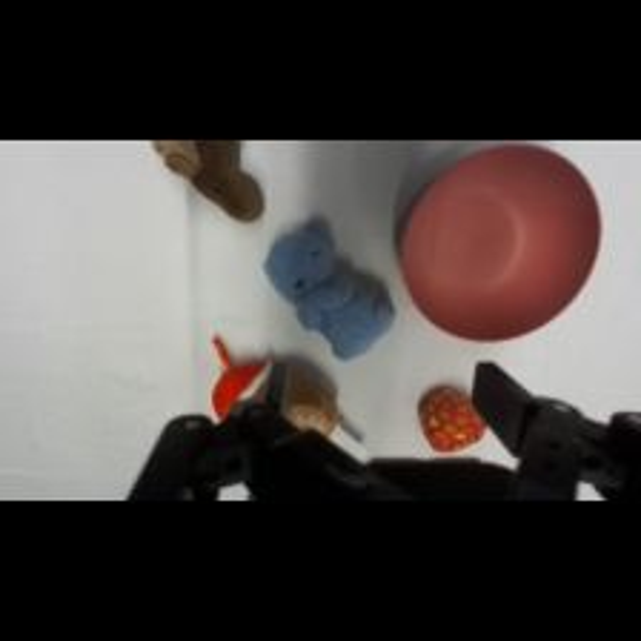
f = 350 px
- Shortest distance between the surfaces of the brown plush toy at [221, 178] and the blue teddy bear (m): 0.029 metres
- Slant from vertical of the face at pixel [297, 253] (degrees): 59°
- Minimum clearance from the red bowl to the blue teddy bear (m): 0.023 metres
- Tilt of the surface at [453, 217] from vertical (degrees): 86°
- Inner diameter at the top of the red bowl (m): 0.163 metres
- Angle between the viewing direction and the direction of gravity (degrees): 16°
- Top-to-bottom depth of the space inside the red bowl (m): 0.058 metres
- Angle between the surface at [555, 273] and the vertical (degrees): 26°
